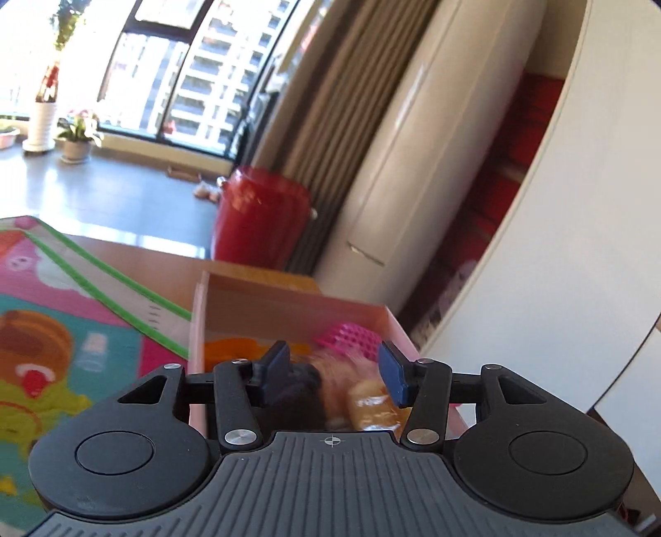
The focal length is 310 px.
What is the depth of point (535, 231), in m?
0.576
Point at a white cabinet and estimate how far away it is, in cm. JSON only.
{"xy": [551, 262], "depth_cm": 53.2}
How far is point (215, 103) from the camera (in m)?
2.227
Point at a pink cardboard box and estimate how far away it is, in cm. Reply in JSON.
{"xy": [289, 302], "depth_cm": 27.8}
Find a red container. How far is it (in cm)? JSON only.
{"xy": [260, 219], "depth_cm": 79.2}
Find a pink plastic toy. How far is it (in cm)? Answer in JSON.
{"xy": [347, 337], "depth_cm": 27.6}
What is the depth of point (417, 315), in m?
1.103
